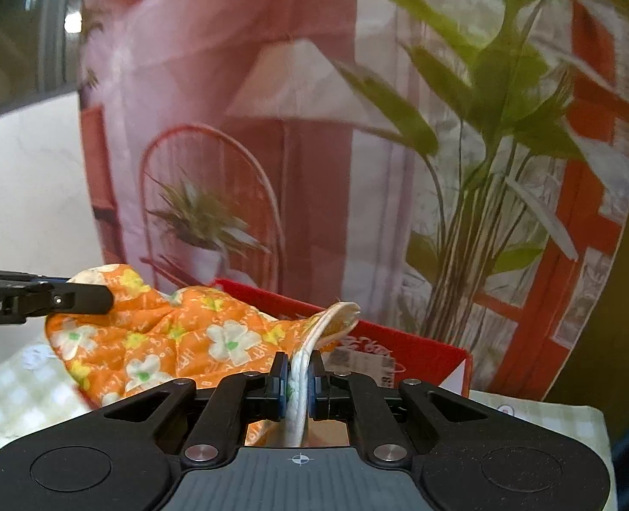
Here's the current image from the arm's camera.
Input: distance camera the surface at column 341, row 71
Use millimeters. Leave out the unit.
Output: 389
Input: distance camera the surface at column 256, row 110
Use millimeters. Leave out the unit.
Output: 473
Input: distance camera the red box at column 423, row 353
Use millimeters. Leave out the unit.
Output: 304
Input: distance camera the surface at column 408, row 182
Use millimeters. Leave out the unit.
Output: 411
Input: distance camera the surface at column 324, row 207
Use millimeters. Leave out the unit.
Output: 488
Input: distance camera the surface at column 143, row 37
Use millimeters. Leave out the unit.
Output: 515
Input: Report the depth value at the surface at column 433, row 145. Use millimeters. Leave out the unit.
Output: 376
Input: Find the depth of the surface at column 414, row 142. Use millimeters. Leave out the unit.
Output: 386
